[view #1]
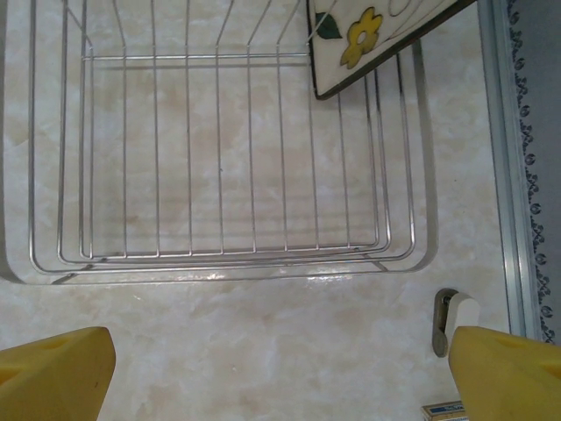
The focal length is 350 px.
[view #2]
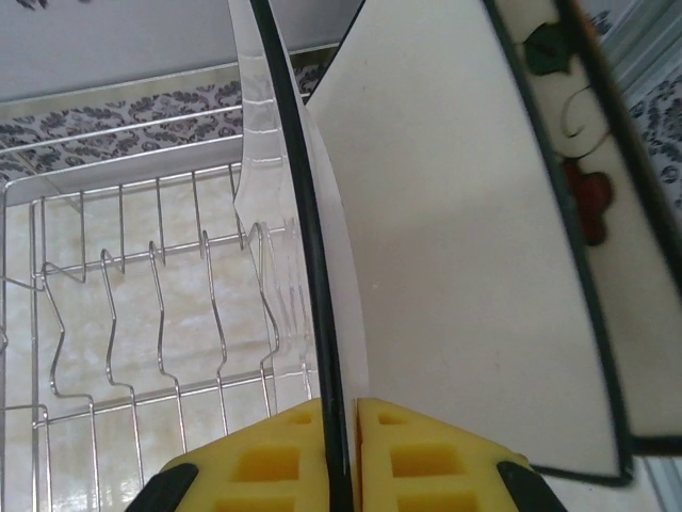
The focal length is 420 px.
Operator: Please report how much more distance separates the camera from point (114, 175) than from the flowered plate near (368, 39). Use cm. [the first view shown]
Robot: Point (114, 175) sits 7.3 centimeters further back.
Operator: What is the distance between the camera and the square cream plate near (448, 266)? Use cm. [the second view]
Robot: It's about 17.0 centimeters away.
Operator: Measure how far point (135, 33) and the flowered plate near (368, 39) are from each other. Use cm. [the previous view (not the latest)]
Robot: About 24.8 centimeters apart.
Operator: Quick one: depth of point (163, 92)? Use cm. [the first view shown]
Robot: Depth: 35.9 centimeters.
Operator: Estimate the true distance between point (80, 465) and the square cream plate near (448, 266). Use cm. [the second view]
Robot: I'd say 30.8 centimeters.
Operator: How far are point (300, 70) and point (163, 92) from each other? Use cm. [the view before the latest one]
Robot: It comes to 14.6 centimeters.
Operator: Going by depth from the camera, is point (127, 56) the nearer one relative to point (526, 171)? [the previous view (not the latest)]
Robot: yes
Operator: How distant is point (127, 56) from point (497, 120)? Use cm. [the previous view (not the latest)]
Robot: Around 41.8 centimeters, point to point.
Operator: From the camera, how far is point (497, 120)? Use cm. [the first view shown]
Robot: 39.5 centimeters.
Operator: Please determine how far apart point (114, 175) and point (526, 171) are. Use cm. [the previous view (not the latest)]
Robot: Roughly 47.3 centimeters in a straight line.
